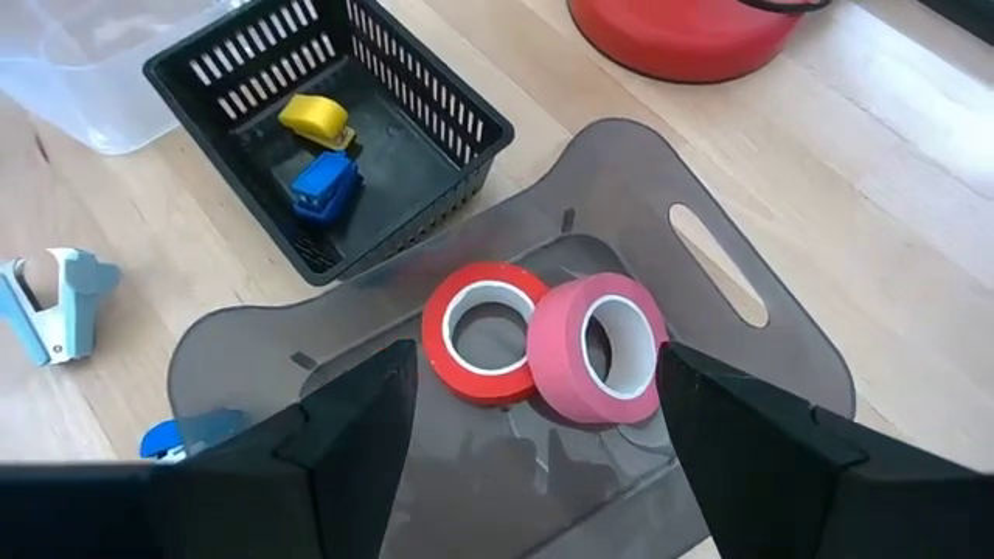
Of the red tape roll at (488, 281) and the black basket at (326, 47), which one is farther from the gripper's fingertips? Answer: black basket
Looking at this photo, which direction (right or left) should the gripper shift to line up with the pink tape? Answer: right
The pink tape stays where it is. Does the black basket at (326, 47) need to move up or down in the image to get there? Answer: down
